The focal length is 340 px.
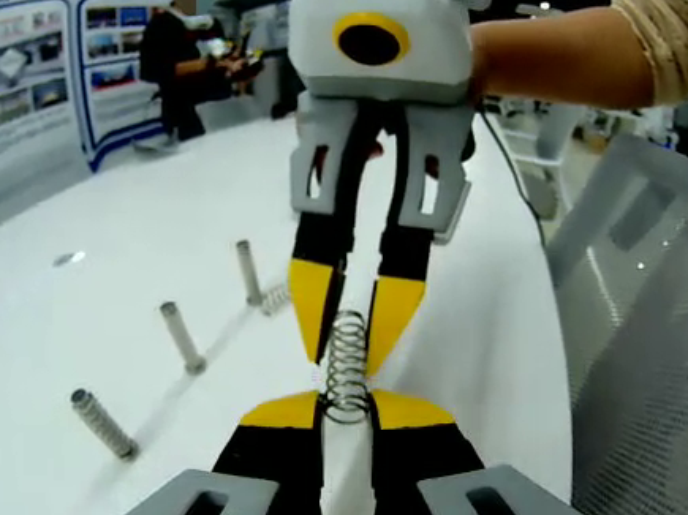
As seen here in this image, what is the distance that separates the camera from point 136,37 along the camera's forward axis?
5.467ft

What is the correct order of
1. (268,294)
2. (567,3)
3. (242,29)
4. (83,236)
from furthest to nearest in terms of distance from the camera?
(567,3) > (242,29) > (83,236) > (268,294)

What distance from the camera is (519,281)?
284 mm

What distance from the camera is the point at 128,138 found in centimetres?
189.3

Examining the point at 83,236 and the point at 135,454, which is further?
the point at 83,236

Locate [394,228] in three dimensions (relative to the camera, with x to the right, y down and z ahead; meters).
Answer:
(0.021, -0.012, 0.139)

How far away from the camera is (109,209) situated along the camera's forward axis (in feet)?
1.768

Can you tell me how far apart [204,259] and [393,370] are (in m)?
0.244

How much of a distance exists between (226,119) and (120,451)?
1.550 metres

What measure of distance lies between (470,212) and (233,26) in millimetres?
3113

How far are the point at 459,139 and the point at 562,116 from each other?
3.943 feet

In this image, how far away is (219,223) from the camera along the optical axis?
1.428ft

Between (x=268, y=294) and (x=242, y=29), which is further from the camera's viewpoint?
(x=242, y=29)

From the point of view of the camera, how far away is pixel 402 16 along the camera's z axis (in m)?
0.088

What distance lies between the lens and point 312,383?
20.8 cm

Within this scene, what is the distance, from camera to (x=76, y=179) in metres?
0.828

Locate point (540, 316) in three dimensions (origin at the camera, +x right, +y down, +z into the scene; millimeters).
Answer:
(161, 51, 241)

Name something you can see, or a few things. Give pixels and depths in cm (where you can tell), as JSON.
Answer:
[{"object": "person", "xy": [184, 54]}, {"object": "spring", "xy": [345, 356], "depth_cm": 14.3}]
